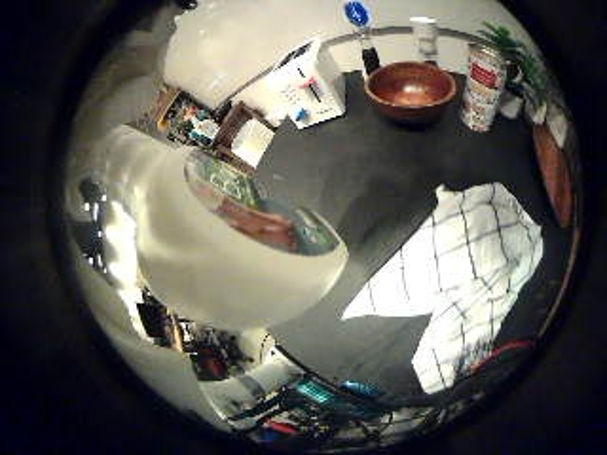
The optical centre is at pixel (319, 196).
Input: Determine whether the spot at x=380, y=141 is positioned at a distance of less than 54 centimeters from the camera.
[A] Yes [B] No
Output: [A]
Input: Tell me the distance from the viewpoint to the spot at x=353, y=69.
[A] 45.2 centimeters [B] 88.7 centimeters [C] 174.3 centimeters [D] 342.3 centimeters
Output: [A]
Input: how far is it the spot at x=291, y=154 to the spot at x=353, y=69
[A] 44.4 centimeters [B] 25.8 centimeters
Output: [A]
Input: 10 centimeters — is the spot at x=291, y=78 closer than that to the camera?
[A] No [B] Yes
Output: [A]
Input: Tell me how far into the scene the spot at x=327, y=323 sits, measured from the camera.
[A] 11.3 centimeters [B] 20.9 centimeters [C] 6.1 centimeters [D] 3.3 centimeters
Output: [B]
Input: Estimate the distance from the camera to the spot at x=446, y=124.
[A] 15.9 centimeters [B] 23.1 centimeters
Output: [B]
